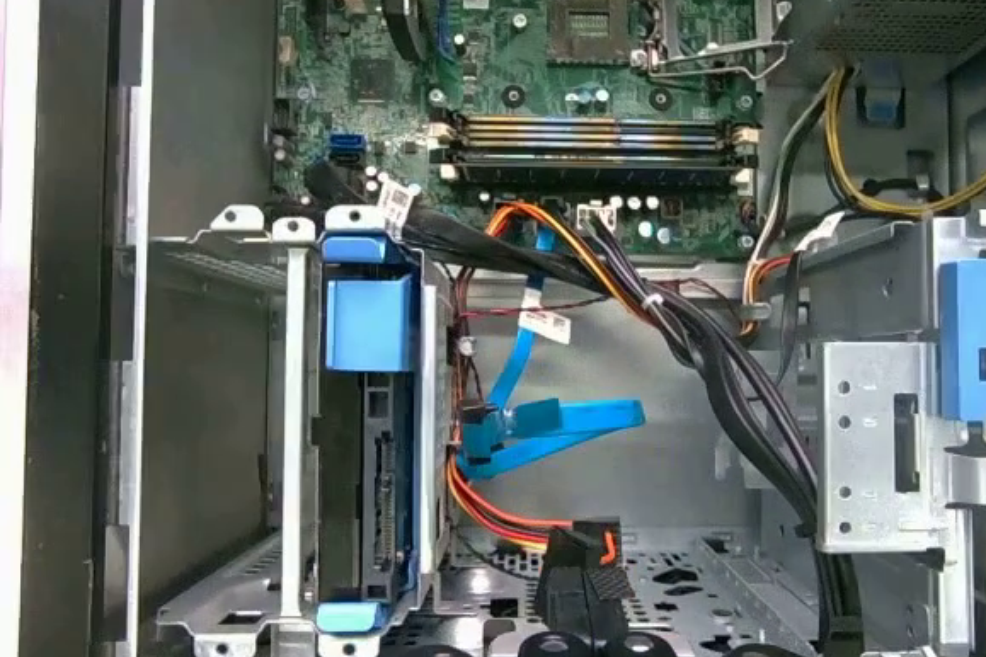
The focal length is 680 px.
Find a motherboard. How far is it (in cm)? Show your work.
Location: (464, 60)
Edges: (279, 73), (758, 92)
Size in the image = √((758 - 279)² + (92 - 73)²) = 479 px
Actual size ≈ 24.3 cm
Distance from the camera = focal length × actual size / size in the image = 680 × 24.3 / 479 = 34.5 cm
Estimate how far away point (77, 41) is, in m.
0.179
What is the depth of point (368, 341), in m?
0.194
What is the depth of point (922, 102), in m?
0.358
